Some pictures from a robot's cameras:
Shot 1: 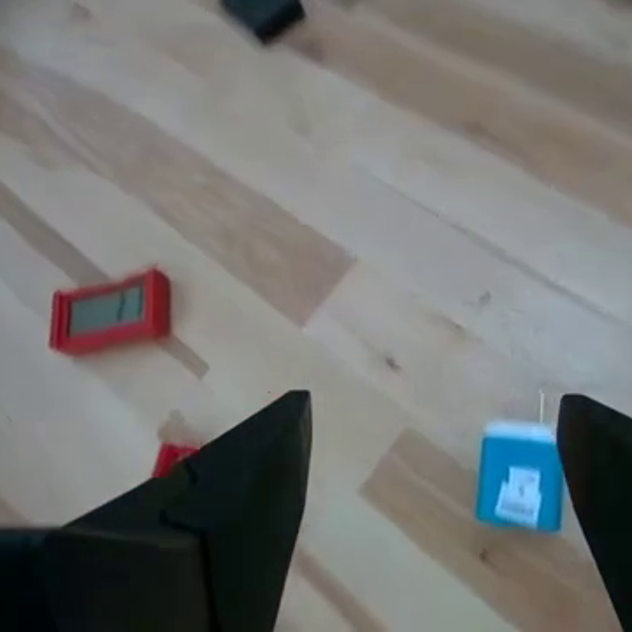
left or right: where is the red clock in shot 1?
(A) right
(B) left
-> B
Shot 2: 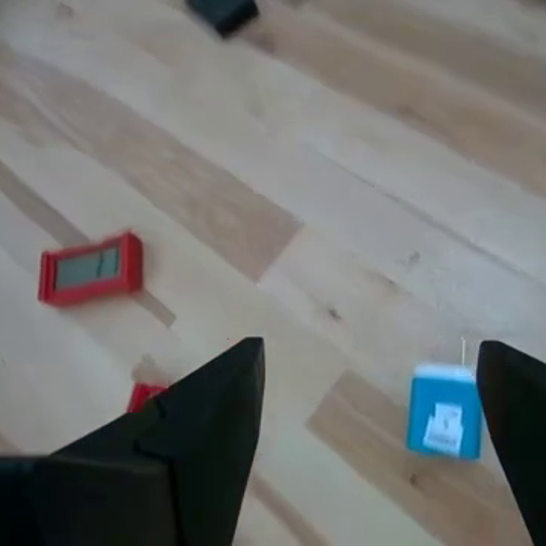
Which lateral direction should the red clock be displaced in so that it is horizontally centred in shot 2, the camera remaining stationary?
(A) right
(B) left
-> A
